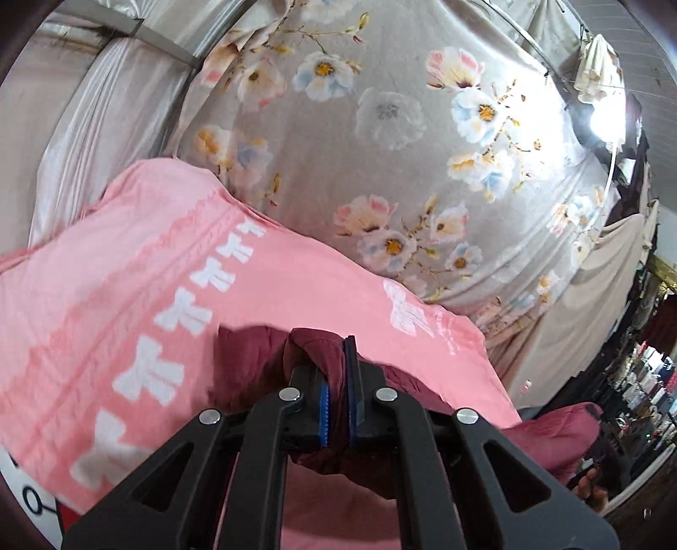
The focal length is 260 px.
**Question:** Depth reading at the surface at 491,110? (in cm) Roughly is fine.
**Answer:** 63

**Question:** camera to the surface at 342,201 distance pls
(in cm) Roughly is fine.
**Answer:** 82

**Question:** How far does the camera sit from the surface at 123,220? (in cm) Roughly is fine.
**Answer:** 45

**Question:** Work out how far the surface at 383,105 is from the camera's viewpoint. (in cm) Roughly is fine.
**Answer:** 63

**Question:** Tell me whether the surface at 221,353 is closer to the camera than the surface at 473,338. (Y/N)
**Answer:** Y

